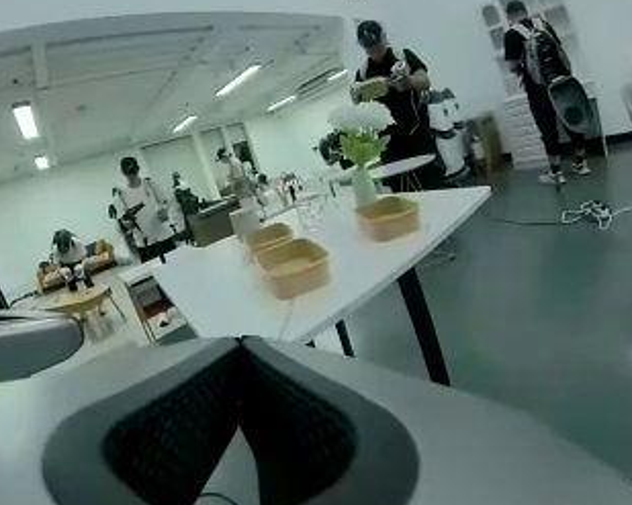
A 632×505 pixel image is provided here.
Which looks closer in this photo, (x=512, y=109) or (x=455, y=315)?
(x=455, y=315)

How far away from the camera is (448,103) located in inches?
127.16

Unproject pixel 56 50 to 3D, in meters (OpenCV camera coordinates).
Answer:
(-2.306, -1.786, 1.774)

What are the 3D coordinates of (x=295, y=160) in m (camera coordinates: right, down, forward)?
(-0.363, -1.775, 5.829)

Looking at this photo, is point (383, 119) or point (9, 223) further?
point (9, 223)

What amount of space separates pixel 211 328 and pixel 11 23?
94.46 inches

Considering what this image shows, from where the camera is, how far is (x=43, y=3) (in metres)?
1.127

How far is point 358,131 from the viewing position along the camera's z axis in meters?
0.703

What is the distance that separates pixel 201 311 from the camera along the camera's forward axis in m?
0.526

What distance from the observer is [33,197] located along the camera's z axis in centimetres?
380.6

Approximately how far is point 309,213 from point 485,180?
3202 millimetres

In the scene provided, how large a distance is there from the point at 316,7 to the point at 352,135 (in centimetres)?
331.4

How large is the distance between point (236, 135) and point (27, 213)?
13.431 ft

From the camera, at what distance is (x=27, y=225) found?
379.1 centimetres

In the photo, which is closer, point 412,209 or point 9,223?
point 412,209

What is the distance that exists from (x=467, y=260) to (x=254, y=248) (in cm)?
173.3

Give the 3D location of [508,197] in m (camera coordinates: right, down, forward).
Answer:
(1.763, -0.436, 2.687)

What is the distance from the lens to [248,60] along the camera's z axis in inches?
154.49

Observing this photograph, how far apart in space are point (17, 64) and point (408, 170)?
11.214 ft

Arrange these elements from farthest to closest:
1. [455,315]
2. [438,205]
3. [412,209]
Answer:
1. [455,315]
2. [438,205]
3. [412,209]

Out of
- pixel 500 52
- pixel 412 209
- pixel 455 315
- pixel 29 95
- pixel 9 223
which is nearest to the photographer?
pixel 412 209

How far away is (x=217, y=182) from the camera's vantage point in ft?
17.779

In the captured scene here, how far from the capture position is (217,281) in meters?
0.657
